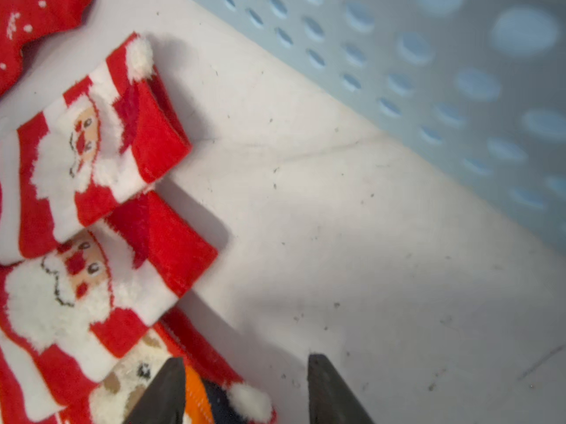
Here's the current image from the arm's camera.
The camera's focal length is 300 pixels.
Tell me which way, left or right, the TCP should go for the blue basket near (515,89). Tell me briefly.
right
How much do I need to move up or down, in my own frame, to center the gripper on the blue basket? Tell me briefly.
Around 8.1 cm up, I think.
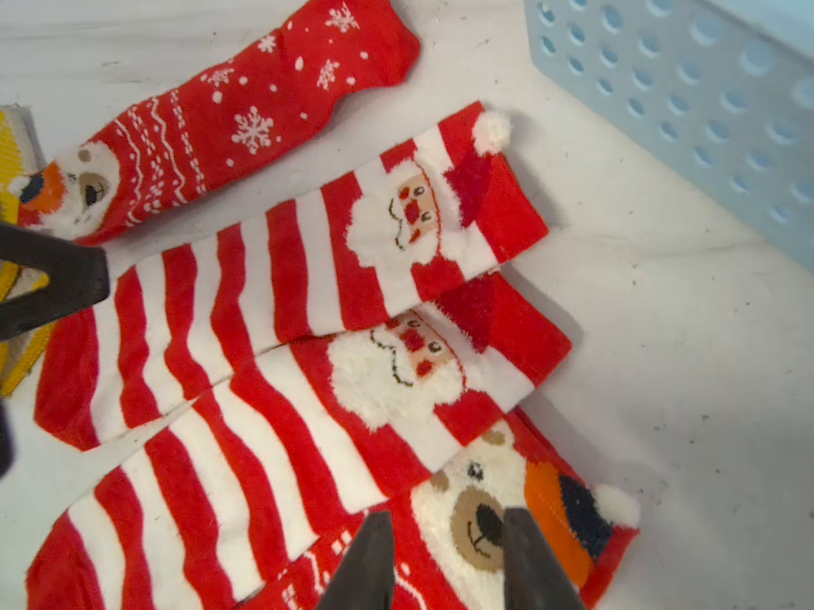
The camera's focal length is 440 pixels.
Tell me which way, left or right, the TCP should go for the matching sock near (344,414). Tell me briefly.
left
How much do I need to move up or down, in my own frame, to center the gripper on the snowflake sock near (210,131)? Tell me briefly.
Around 5.2 cm up, I think.
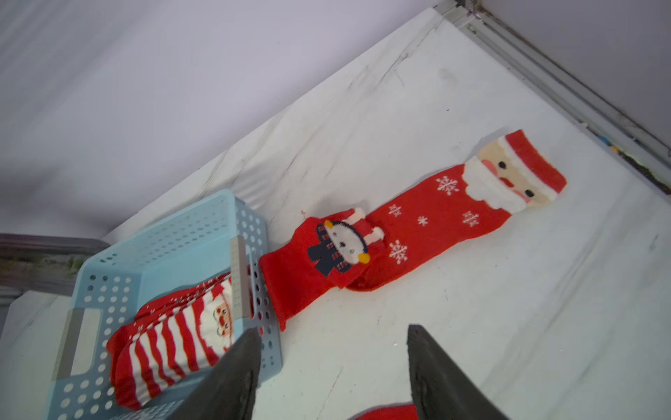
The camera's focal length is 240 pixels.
Tell me which way, left or right, the TCP should go for the blue basket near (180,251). Tell me briefly.
left
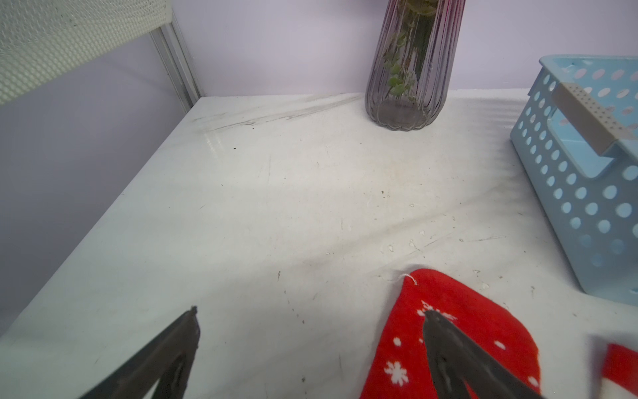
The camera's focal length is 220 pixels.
Tell me which way, left or right, the TCP should go for the snowflake sock near (399,377). Tell me briefly.
right
